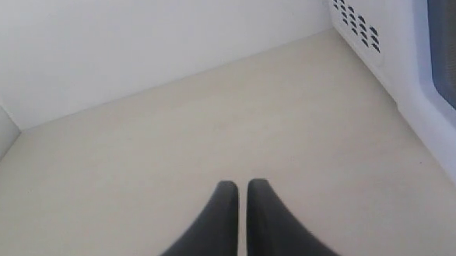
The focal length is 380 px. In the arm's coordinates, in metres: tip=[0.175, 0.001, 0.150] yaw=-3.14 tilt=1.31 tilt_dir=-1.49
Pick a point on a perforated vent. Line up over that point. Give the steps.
Perforated vent: pixel (356, 23)
Going straight down, the gripper lands: below the picture
Error right in the picture ≈ 0.103 m
Error up in the picture ≈ 0.348 m
Picture right, in the arm's axes = (cos(yaw), sin(yaw)) = (cos(-3.14), sin(-3.14)) = (-1.000, -0.002)
Picture up, in the arm's axes = (-sin(yaw), cos(yaw)) = (0.002, -1.000)
Move = error right × picture right + error up × picture up = 0.103 × (-1.000, -0.002) + 0.348 × (0.002, -1.000) = (-0.102, -0.348) m
Goal = tip + move = (0.175, 0.001) + (-0.102, -0.348) = (0.073, -0.347) m
Length of the move = √((-0.102)² + (-0.348)²) = 0.363 m
Already lined up (within 0.02 m)? 0.363 ≥ 0.02, so no
